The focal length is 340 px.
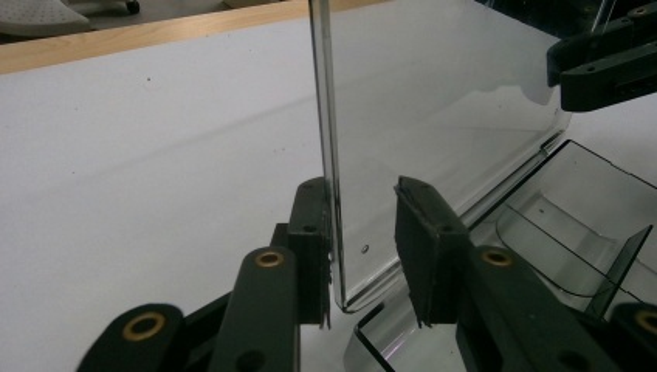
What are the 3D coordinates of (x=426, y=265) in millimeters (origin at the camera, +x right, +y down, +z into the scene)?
(22, 18, 76)

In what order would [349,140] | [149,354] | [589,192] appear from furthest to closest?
[589,192] → [349,140] → [149,354]

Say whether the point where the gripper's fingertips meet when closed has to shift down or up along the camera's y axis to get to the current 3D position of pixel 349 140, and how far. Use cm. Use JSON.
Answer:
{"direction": "up", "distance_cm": 1.9}

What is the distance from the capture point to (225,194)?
0.646 ft

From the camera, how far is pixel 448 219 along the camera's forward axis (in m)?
0.079

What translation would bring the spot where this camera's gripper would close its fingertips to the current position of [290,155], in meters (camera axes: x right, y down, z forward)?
(-0.035, -0.028, 0.112)

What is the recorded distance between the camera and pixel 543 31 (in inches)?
6.49

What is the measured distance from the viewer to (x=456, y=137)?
0.136 m

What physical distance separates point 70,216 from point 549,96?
0.276 m

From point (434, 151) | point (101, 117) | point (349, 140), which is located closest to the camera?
point (349, 140)

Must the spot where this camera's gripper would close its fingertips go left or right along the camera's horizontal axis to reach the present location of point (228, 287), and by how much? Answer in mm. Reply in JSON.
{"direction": "left", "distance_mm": 57}

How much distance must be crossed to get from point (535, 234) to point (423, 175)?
12.2 cm

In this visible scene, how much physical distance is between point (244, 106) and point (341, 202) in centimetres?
18.8

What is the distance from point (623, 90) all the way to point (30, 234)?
29.8cm

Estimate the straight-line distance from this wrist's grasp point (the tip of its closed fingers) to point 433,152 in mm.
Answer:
38

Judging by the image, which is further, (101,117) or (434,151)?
(101,117)

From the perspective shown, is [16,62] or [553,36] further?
[16,62]

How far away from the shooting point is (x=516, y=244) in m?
0.196

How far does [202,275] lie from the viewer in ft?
0.531

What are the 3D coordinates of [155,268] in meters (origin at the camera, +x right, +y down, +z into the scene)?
(-0.083, 0.040, 0.161)

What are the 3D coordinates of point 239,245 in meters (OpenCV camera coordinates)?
(-0.047, 0.031, 0.175)

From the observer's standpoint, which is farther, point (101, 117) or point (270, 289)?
point (101, 117)

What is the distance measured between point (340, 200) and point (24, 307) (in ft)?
0.491

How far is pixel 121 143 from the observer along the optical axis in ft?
0.702

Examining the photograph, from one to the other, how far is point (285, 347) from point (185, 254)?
136 mm

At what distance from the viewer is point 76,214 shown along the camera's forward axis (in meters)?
0.175

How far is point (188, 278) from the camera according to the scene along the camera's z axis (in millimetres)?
160
